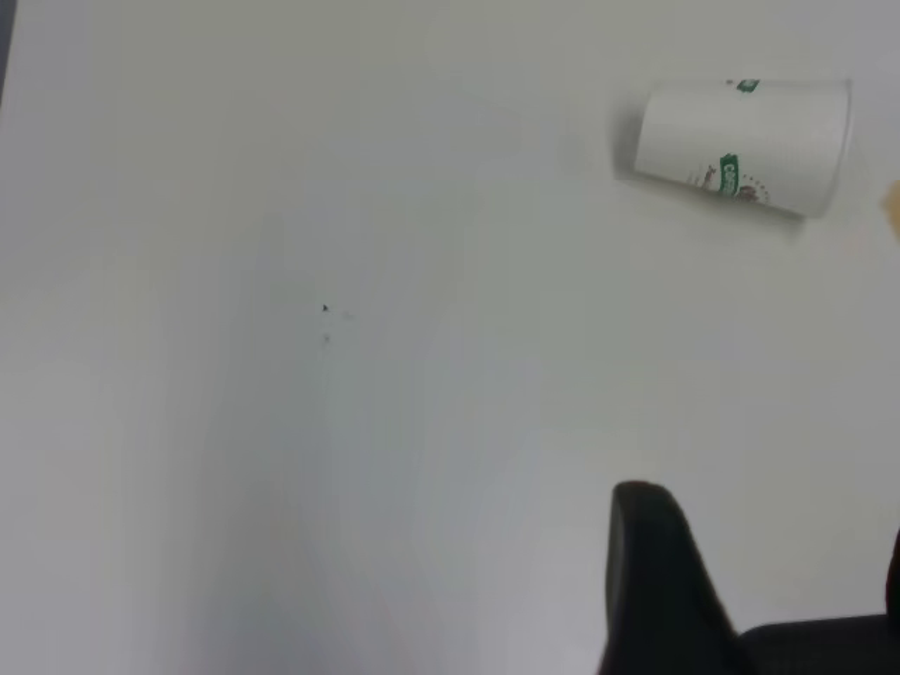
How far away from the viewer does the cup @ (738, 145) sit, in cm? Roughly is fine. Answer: ~52 cm.
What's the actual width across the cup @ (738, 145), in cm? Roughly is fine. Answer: ~7 cm.
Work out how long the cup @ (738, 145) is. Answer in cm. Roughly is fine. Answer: ~12 cm.
